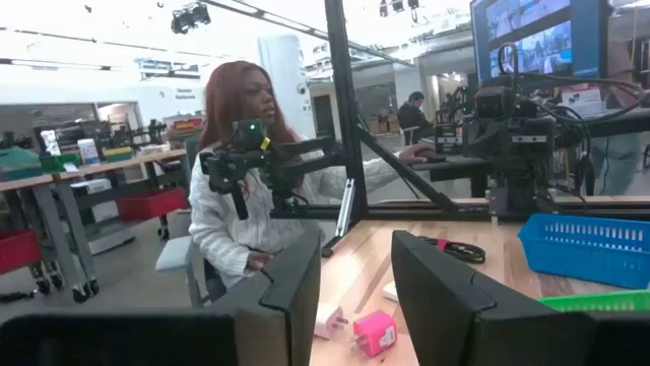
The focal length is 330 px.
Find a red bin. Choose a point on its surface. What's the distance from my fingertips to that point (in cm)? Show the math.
Where the fingertips would meet: at (358, 241), depth ≈ 10.9 cm
Red bin: at (143, 206), depth ≈ 294.6 cm
Forward = object depth − fingertip depth = 294.6 − 10.9 = 283.7 cm
Right of the fingertips ≈ -165.0 cm
Down from the fingertips ≈ 17.4 cm
Total distance = √(forward² + right² + down²) = √(283.7² + (-165.0)² + 17.4²) = 328.7 cm
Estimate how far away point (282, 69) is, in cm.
380.6
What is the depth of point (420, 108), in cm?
403.1
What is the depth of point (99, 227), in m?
2.94
